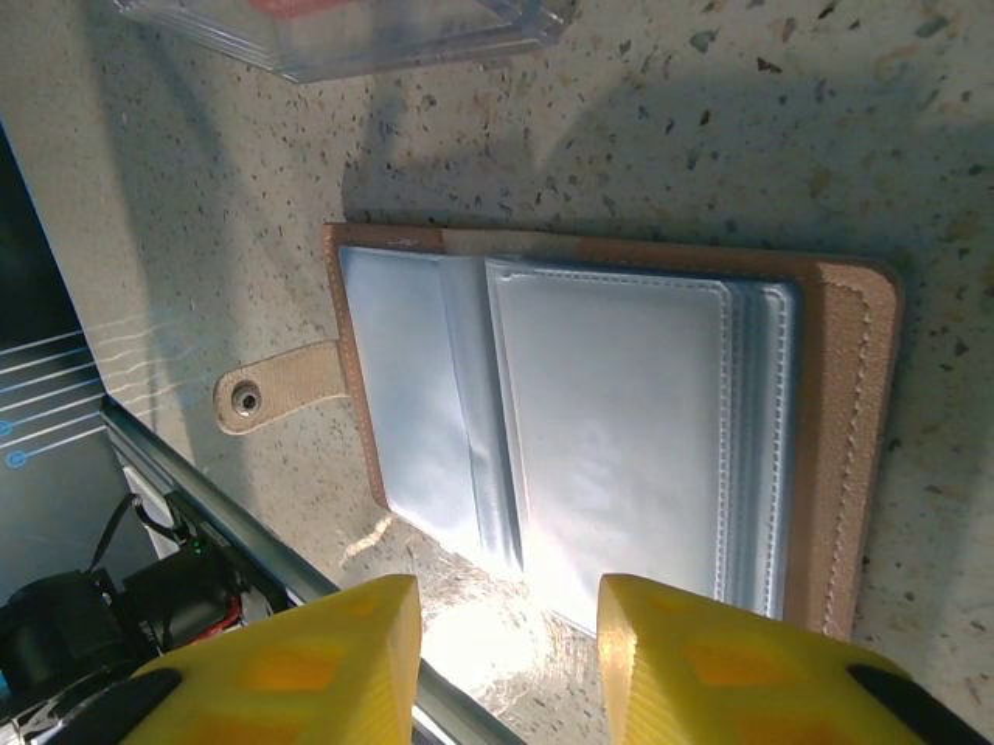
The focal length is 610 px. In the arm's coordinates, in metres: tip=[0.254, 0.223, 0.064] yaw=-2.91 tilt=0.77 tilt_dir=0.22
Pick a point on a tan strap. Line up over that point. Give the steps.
Tan strap: pixel (277, 387)
Where the gripper would land: (662, 480)
Offset right in the picture ≈ -0.137 m
Offset up in the picture ≈ -0.020 m (measured parallel to the ground, though from here the point appears above the landing spot)
Picture right, in the arm's axes = (cos(yaw), sin(yaw)) = (cos(-2.91), sin(-2.91)) = (-0.973, -0.230)
Picture up, in the arm's axes = (-sin(yaw), cos(yaw)) = (0.230, -0.973)
Move = offset right × picture right + offset up × picture up = -0.137 × (-0.973, -0.230) + (-0.020) × (0.230, -0.973) = (0.129, 0.051) m
Goal = tip + move = (0.254, 0.223) + (0.129, 0.051) = (0.383, 0.274) m
Distance to move = √(0.129² + 0.051²) = 0.139 m
Lined up before the move (within 0.02 m)? 0.139 ≥ 0.02, so no
